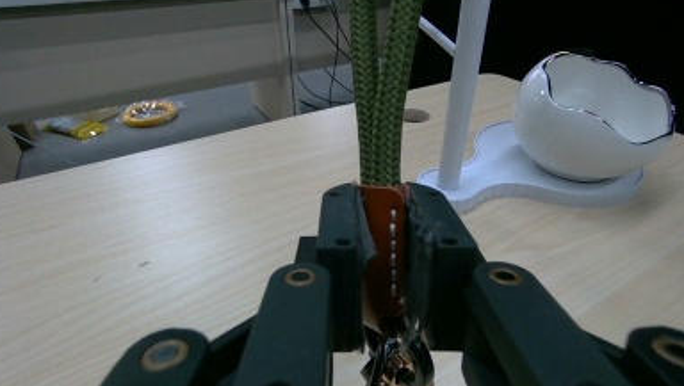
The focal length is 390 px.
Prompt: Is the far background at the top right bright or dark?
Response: Very dark, almost black.

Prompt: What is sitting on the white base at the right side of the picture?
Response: It's a rounded, glossy white bowl with a wavy, dark-edged rim.

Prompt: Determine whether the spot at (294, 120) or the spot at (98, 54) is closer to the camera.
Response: Looks like the spot at (294, 120).

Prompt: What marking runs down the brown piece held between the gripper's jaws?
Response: A line of pale stitching runs down it.

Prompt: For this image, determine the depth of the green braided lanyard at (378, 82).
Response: Estimated at 8.0 centimetres.

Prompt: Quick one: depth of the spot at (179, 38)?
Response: I'd say 145.7 centimetres.

